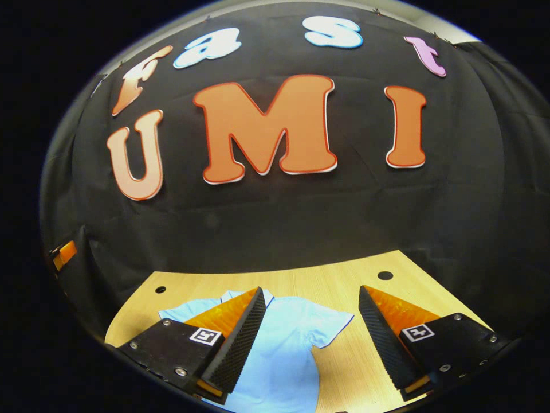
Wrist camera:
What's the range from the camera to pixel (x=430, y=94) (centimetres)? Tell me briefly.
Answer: From the lens, pixel (x=430, y=94) is about 31.8 cm away.
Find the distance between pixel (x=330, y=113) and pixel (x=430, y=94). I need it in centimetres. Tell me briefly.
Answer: Pixel (x=330, y=113) and pixel (x=430, y=94) sit about 38.4 cm from each other.
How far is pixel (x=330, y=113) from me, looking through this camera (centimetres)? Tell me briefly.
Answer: From the lens, pixel (x=330, y=113) is about 38.7 cm away.
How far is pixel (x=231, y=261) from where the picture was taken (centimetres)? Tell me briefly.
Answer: The depth of pixel (x=231, y=261) is 60.1 cm.
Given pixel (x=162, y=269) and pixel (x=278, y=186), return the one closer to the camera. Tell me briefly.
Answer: Pixel (x=162, y=269) and pixel (x=278, y=186) differ in depth, and the closer of them is pixel (x=278, y=186).
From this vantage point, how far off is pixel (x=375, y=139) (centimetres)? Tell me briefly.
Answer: Looking through the camera, pixel (x=375, y=139) is about 41.1 cm away.
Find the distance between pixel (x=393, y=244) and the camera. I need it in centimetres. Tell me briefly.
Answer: The distance between the lens and pixel (x=393, y=244) is 57.2 cm.
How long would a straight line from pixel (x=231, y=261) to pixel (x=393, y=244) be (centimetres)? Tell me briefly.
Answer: Measured point to point, pixel (x=231, y=261) and pixel (x=393, y=244) are 59.8 cm apart.
